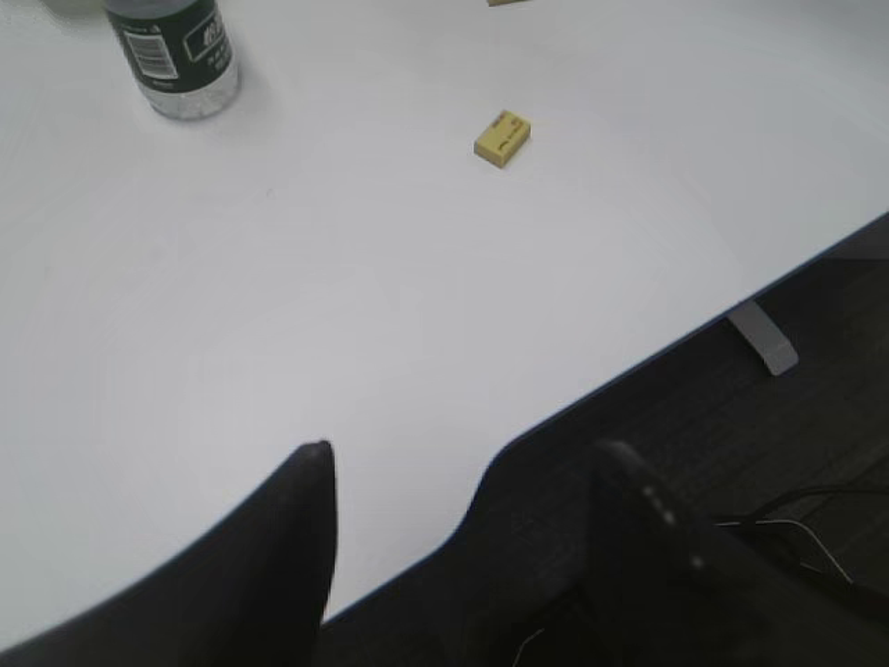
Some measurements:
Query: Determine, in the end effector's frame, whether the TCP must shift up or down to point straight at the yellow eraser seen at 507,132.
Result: up
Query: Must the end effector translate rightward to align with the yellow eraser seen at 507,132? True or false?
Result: true
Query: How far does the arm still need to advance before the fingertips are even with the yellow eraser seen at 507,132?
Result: around 314 mm
